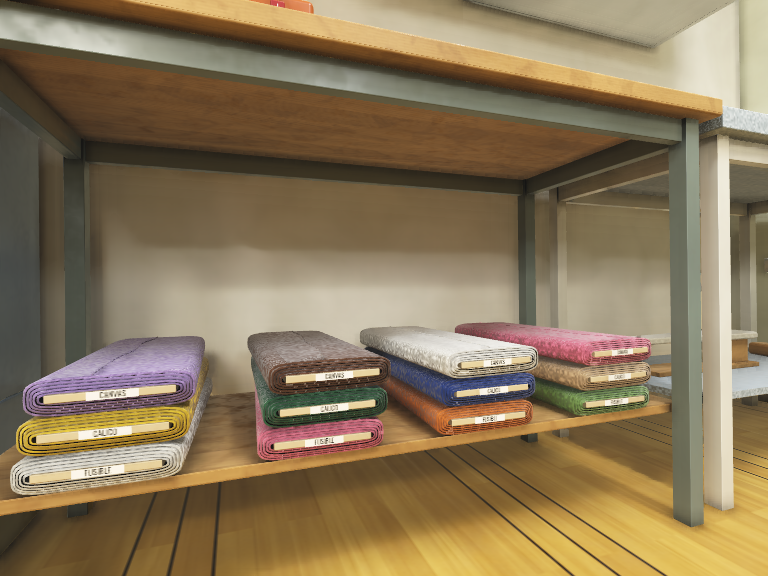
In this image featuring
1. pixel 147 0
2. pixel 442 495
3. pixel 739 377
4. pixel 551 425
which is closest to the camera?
pixel 147 0

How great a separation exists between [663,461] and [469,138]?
1074mm

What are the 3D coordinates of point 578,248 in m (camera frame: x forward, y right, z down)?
(1.585, 0.735, -0.149)

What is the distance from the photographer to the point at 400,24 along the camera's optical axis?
53.00 inches

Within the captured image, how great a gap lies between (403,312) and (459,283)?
0.224 metres

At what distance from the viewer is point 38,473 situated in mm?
533

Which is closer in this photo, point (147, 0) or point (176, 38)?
point (147, 0)

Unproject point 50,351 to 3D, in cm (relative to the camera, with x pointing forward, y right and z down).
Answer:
(103.0, -81.9, 15.6)

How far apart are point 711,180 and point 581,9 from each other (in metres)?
0.894

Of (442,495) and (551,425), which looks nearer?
(551,425)

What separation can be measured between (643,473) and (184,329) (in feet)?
4.275

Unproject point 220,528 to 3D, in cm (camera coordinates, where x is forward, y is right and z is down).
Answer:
(90.1, -35.1, 51.6)

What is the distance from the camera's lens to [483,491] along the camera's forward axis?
41.34 inches

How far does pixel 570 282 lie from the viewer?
1.571 meters

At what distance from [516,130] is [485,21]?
2.500ft

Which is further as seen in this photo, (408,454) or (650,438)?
(650,438)

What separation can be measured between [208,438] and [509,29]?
158.7 cm

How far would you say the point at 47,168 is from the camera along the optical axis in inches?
40.55

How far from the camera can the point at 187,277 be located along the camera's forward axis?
3.719ft

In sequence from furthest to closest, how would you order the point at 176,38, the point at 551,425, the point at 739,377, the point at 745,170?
the point at 745,170
the point at 739,377
the point at 551,425
the point at 176,38

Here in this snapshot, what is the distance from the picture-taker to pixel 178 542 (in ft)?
2.797

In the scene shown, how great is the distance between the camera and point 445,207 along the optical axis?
4.583 feet

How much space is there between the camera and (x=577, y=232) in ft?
5.196
